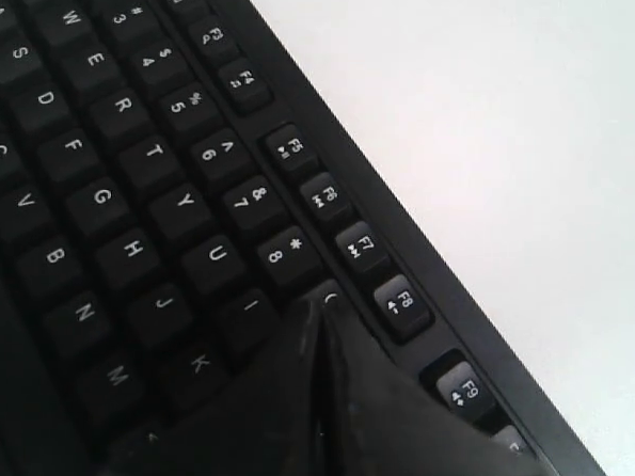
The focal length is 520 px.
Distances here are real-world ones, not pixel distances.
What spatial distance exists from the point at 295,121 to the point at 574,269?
0.11m

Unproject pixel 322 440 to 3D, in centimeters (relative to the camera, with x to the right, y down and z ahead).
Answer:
(0.1, 4.2, 11.0)

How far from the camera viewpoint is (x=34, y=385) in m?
0.14

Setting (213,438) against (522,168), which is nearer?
(213,438)

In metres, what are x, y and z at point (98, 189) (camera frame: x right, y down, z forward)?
(-0.065, -0.014, 0.155)

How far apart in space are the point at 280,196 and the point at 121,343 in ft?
0.20

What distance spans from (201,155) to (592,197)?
14.0cm

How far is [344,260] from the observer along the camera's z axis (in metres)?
0.15

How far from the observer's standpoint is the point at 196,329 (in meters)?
0.15

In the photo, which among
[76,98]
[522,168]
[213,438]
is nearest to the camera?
[213,438]

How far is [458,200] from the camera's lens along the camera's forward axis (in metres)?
0.19

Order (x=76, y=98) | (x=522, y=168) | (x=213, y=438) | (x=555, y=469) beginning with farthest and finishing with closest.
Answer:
(x=522, y=168)
(x=76, y=98)
(x=555, y=469)
(x=213, y=438)

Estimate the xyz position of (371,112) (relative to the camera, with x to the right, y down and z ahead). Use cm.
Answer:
(2.1, -4.7, 19.8)

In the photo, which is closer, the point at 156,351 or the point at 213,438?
the point at 213,438

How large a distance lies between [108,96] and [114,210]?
3.8 centimetres

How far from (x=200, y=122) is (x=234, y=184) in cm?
2.3

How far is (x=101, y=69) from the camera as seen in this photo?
16.7cm

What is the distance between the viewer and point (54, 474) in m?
0.13

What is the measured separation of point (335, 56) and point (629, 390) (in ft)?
0.51

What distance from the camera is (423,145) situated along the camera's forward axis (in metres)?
0.20

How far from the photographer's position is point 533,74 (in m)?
0.21

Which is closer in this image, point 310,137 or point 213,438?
point 213,438

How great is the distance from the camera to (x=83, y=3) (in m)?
0.17
